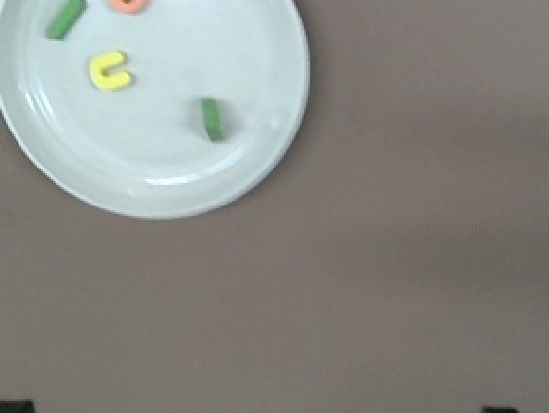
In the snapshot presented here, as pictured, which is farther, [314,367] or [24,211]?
[314,367]

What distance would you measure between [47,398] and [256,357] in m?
0.16

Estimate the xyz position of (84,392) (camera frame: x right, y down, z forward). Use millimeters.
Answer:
(-141, 138, 584)

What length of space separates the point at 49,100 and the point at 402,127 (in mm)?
235

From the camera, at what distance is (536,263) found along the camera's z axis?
53.9 cm

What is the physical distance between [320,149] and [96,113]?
5.95 inches

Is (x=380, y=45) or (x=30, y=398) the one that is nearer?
(x=380, y=45)

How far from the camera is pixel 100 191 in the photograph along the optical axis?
0.51 metres

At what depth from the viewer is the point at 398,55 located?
49.1 cm

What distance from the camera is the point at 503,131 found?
507 millimetres

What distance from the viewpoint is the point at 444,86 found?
0.50 metres

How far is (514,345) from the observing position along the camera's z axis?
0.56 metres

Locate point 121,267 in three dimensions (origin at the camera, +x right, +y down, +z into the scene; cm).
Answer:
(-10.8, 4.3, 54.9)

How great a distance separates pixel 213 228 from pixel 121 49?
139 mm

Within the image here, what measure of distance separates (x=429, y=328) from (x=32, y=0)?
35.6cm

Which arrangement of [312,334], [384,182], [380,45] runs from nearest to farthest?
[380,45] → [384,182] → [312,334]

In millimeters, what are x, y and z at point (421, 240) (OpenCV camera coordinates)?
(105, 24, 535)

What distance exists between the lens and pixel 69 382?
1.907ft

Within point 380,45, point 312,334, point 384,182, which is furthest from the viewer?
point 312,334

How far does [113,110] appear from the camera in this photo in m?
0.50

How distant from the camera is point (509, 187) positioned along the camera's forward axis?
52.0 cm

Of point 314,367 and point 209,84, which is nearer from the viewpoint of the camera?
point 209,84

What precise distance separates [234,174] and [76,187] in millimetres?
105
